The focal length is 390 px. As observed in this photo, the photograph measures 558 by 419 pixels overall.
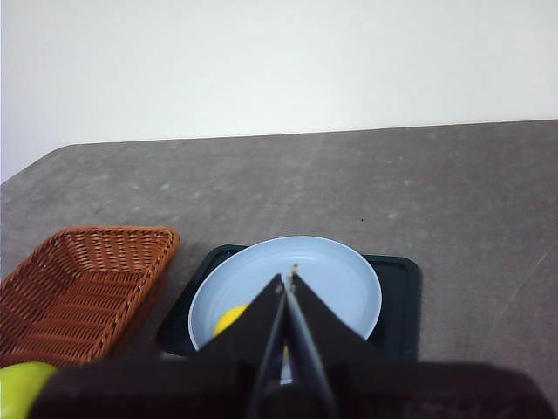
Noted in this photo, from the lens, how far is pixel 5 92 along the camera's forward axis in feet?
3.10

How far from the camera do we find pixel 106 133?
93.9 cm

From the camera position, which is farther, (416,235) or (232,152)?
(232,152)

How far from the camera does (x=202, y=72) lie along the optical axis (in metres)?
0.79

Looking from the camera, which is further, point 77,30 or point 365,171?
point 77,30

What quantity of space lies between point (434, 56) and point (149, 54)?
1.780 ft

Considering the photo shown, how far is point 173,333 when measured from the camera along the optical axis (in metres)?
0.43

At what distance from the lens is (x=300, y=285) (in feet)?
0.39

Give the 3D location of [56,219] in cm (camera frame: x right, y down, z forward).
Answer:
(-39.8, 2.0, 68.6)

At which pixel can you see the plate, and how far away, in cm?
[339,280], 43.5 cm

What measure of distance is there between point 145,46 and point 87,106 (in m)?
0.23

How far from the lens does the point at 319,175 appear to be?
649mm

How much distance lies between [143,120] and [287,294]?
2.854ft

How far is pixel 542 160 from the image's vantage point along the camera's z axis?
574 millimetres

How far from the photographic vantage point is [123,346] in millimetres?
410

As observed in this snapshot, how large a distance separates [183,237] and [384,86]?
44.0 centimetres

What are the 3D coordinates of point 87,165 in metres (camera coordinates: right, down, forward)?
(-0.429, -0.093, 0.856)

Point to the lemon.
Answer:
(228,318)

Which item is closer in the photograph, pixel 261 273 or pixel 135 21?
pixel 261 273
